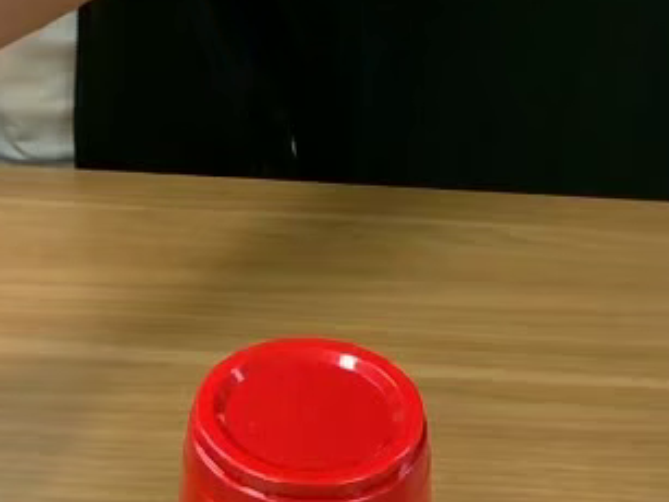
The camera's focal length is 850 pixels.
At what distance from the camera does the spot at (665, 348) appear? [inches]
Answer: I'd estimate 18.5 inches.
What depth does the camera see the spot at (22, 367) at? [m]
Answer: Roughly 0.423 meters from the viewpoint.
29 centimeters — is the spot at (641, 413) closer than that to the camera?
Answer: no
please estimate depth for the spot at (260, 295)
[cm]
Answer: I'd say 49.7 centimeters.
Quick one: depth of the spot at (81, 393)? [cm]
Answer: 40.8 centimeters, roughly.
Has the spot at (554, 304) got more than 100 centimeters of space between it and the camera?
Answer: no
